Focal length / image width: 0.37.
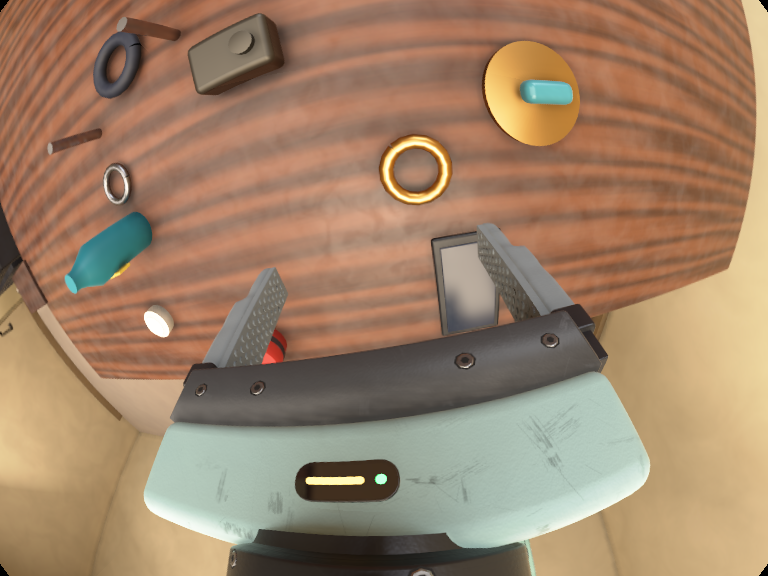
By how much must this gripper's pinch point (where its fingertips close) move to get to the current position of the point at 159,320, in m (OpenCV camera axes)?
(-0.373, 0.069, 0.222)

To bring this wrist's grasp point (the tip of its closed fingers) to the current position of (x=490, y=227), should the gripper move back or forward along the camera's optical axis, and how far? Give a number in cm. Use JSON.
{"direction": "back", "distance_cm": 1.8}

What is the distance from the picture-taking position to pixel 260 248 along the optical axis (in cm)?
33.7

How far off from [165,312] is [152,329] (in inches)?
1.81

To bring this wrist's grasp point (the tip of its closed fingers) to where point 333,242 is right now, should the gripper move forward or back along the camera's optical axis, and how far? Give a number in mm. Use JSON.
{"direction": "forward", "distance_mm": 185}

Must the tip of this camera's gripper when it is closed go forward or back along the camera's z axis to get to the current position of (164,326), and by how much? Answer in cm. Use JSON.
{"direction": "forward", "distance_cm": 23.0}

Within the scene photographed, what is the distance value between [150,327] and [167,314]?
0.153ft

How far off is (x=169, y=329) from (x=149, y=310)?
0.049m

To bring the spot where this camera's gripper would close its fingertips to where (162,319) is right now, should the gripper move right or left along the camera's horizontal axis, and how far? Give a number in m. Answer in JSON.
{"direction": "left", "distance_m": 0.368}

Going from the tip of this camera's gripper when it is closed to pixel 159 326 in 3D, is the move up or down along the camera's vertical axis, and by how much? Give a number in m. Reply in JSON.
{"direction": "down", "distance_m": 0.080}

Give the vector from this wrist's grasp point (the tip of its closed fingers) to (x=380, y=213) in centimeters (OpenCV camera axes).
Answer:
(0.0, -7.0, 16.6)

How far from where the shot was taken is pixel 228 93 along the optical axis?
22.9 centimetres

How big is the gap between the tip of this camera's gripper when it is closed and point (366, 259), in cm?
20.1

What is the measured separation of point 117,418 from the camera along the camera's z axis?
2.250m

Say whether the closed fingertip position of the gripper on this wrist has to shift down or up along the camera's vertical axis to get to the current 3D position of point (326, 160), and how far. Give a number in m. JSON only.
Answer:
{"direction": "up", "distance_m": 0.123}

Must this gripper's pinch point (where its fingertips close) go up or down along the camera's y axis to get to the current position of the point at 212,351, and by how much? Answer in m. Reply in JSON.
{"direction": "down", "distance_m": 0.040}

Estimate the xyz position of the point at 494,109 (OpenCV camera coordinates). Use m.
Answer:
(0.115, -0.186, 0.241)

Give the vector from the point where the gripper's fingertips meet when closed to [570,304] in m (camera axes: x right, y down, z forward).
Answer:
(0.066, 0.020, -0.072)

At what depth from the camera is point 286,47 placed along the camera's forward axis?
207 millimetres

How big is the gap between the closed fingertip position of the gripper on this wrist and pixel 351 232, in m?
0.188
